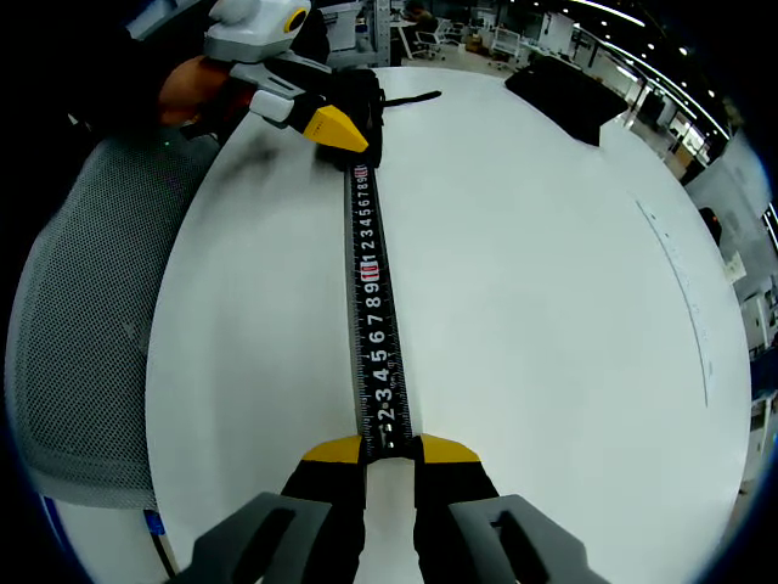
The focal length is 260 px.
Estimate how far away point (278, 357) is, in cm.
14.4
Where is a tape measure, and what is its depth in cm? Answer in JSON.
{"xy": [377, 355], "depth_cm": 11.9}
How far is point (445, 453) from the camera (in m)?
0.088
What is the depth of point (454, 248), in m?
0.170
